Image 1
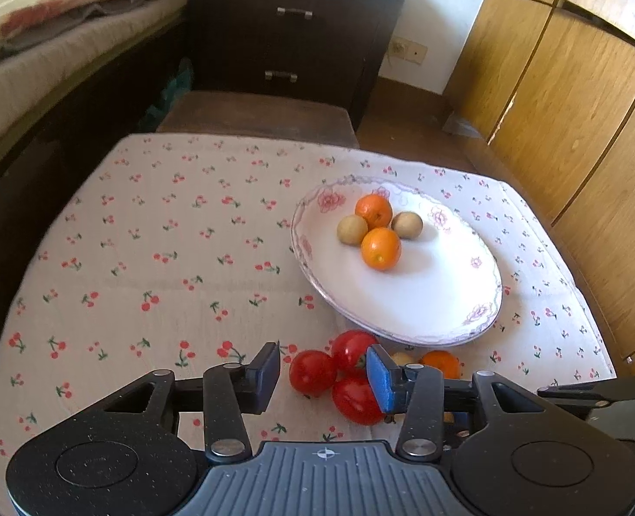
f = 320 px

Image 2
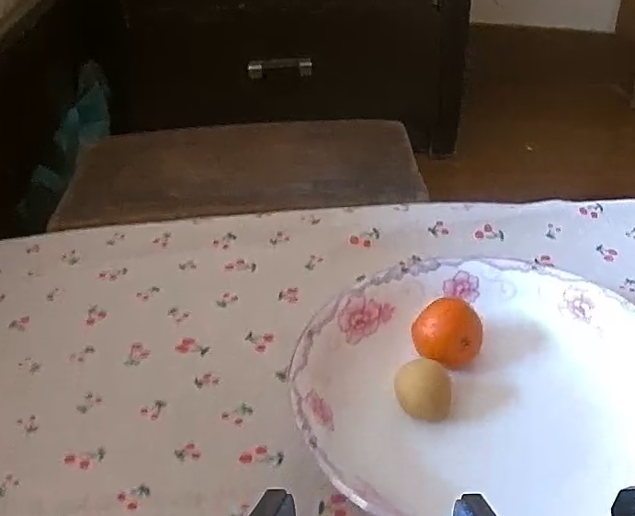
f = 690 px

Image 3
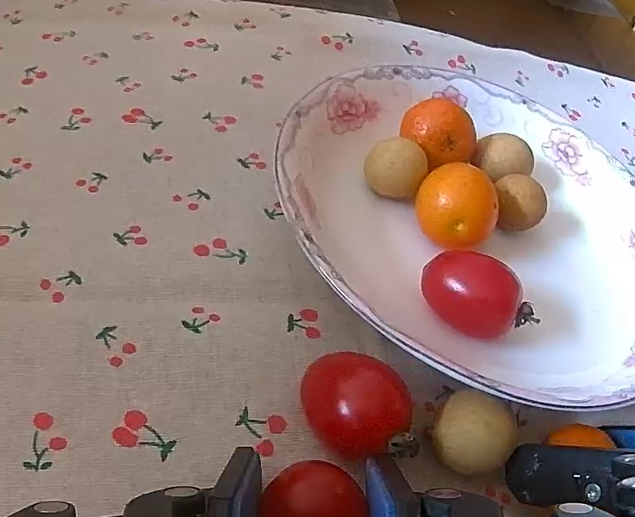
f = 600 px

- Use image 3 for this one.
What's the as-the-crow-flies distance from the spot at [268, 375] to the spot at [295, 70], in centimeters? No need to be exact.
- Just about 19 centimetres.
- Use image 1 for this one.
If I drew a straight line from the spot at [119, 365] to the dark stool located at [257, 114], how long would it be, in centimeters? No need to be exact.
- Straight line: 39 centimetres.
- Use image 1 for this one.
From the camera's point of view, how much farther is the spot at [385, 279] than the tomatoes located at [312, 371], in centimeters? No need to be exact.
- 8 centimetres more distance.
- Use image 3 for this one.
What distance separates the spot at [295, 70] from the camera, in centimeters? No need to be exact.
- Roughly 32 centimetres from the viewpoint.
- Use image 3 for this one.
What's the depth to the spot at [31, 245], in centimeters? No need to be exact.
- Roughly 20 centimetres.
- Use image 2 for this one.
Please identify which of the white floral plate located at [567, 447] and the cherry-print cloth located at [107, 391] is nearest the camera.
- the white floral plate
